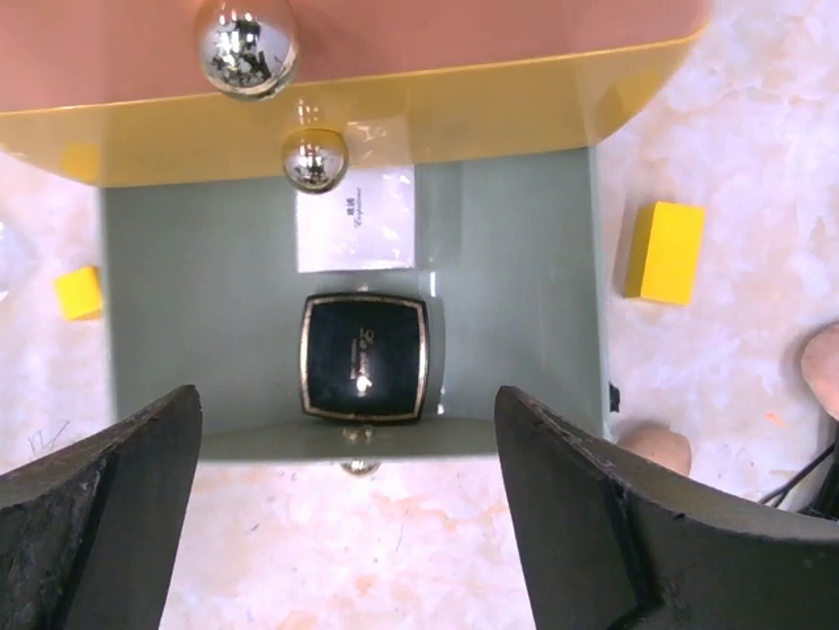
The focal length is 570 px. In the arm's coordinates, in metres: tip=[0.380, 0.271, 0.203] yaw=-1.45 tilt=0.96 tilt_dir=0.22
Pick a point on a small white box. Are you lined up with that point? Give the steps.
Small white box: pixel (357, 222)
Going straight down, the gripper lands at: (390, 382)
Gap right in the picture ≈ -0.012 m
Gap up in the picture ≈ 0.073 m
Picture right, in the arm's axes = (cos(yaw), sin(yaw)) = (cos(-1.45), sin(-1.45)) = (0.121, -0.993)
Picture up, in the arm's axes = (-sin(yaw), cos(yaw)) = (0.993, 0.121)
Move = gap right × picture right + gap up × picture up = -0.012 × (0.121, -0.993) + 0.073 × (0.993, 0.121) = (0.071, 0.021) m
Goal = tip + move = (0.380, 0.271) + (0.071, 0.021) = (0.451, 0.292) m
Length of the move = √(0.071² + 0.021²) = 0.074 m
Lined up (within 0.02 m)? 0.074 ≥ 0.02, so no
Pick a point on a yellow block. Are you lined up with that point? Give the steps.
Yellow block: pixel (670, 222)
Going straight down, the gripper lands at: (390, 382)
Gap right in the picture ≈ 0.142 m
Gap up in the picture ≈ 0.082 m
Picture right, in the arm's axes = (cos(yaw), sin(yaw)) = (cos(-1.45), sin(-1.45)) = (0.121, -0.993)
Picture up, in the arm's axes = (-sin(yaw), cos(yaw)) = (0.993, 0.121)
Move = gap right × picture right + gap up × picture up = 0.142 × (0.121, -0.993) + 0.082 × (0.993, 0.121) = (0.099, -0.131) m
Goal = tip + move = (0.380, 0.271) + (0.099, -0.131) = (0.479, 0.140) m
Length of the move = √(0.099² + (-0.131)²) = 0.164 m
Lined up (within 0.02 m)? 0.164 ≥ 0.02, so no
